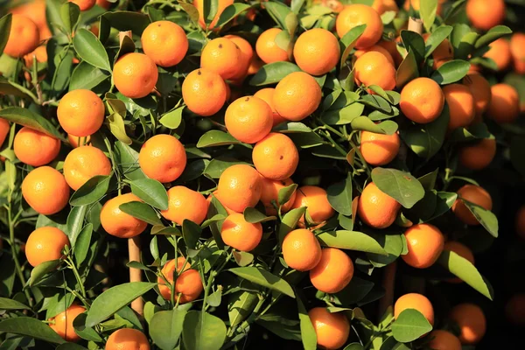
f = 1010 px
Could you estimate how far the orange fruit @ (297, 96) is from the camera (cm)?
About 83.8 cm

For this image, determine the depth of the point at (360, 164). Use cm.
About 88.7 cm

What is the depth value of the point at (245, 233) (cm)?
About 81.2 cm

